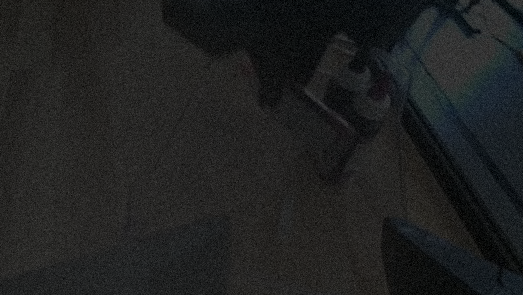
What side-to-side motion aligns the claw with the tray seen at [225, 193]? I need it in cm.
left 5.1 centimeters
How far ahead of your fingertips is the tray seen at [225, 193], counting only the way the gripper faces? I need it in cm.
23.7 centimeters
